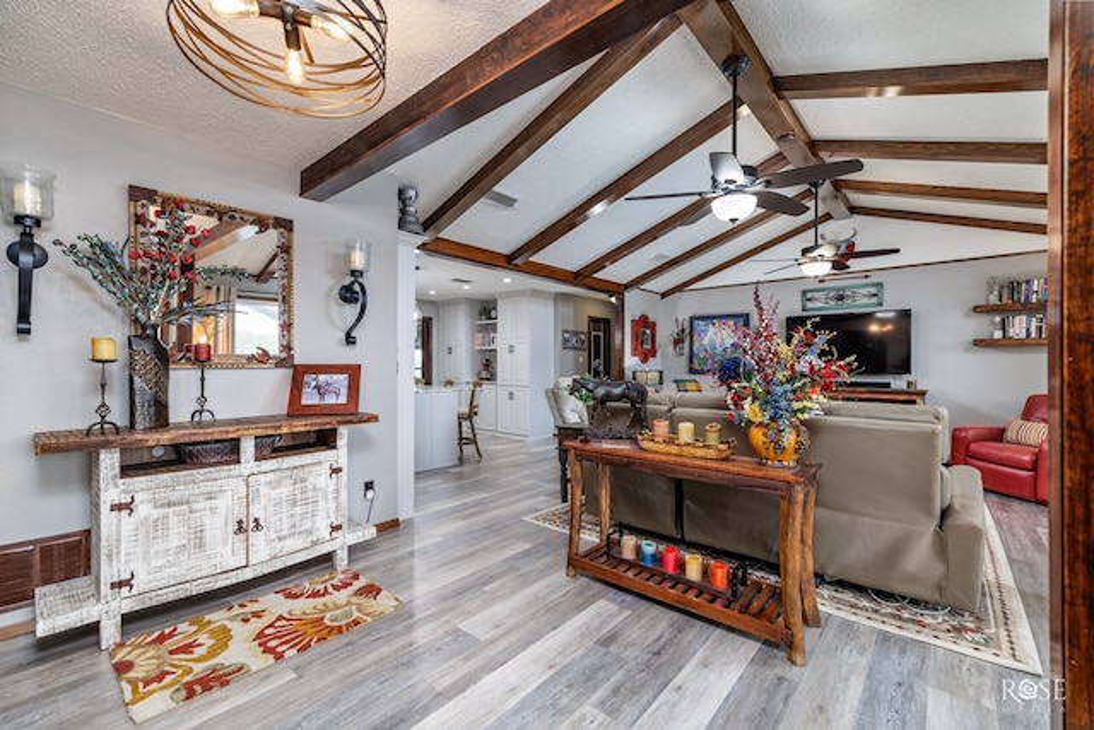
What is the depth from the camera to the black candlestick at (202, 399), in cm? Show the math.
Edge pixels: (196, 362), (205, 422)
Real span across the view ~ 33.4 cm
Apparent span = sqrt((205 - 196)**2 + (422 - 362)**2) = 61 px
Focal length ~ 470 px
Distance = focal length * real span / apparent span = 470 * 33.4 / 61 = 257.3 cm
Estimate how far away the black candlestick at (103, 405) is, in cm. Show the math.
Edge pixels: (98, 360), (103, 435)
Real span across the view ~ 35.5 cm
Apparent span = sqrt((103 - 98)**2 + (435 - 360)**2) = 75 px
Distance = focal length * real span / apparent span = 470 * 35.5 / 75 = 222.5 cm
